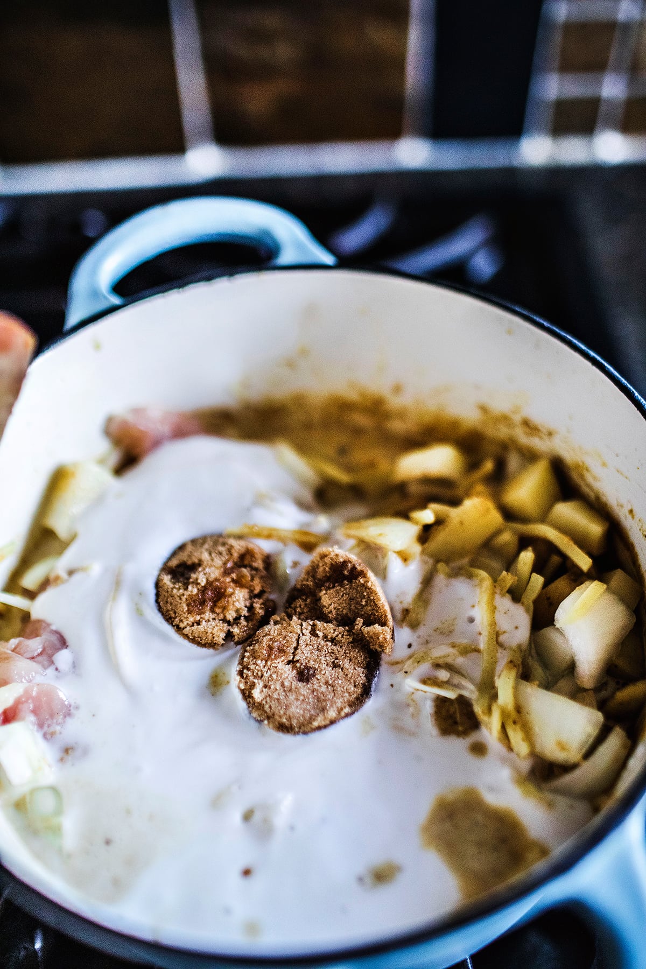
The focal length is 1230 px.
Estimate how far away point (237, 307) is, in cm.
49.0
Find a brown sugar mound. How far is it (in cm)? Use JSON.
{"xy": [304, 674], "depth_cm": 40.6}
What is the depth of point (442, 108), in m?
0.672
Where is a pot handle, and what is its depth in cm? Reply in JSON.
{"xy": [184, 232], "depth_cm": 47.3}
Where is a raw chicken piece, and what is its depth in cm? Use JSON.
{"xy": [149, 429], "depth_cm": 49.8}
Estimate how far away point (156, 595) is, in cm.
43.7
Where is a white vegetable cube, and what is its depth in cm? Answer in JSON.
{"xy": [592, 630], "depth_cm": 40.7}
